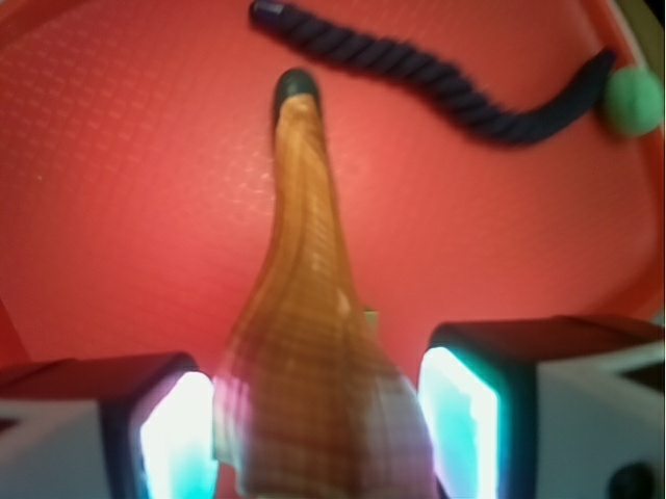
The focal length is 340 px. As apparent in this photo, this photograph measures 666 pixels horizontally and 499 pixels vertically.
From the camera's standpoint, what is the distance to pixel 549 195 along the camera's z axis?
19.1cm

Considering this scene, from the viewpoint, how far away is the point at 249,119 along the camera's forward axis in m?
0.16

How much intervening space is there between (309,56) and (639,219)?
22.9cm

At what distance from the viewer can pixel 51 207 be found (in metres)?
0.15

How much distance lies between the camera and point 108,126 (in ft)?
0.51

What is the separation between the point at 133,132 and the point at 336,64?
0.338 ft

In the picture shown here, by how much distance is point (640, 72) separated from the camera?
0.531ft

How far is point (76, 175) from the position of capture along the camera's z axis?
0.506 feet

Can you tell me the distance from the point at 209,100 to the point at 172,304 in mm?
99

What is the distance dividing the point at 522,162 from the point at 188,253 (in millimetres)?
185

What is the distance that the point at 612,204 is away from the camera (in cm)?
19.8

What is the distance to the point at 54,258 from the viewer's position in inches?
6.13

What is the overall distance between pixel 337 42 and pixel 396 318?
14.1 centimetres

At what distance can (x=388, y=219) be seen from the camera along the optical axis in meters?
0.18

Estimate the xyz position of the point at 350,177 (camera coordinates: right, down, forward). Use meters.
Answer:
(0.017, -0.039, 0.173)

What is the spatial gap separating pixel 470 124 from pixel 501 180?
0.118ft

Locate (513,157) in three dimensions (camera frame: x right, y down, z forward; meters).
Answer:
(0.109, -0.054, 0.185)

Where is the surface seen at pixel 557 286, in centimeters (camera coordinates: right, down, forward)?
(14.4, 1.9, 19.7)
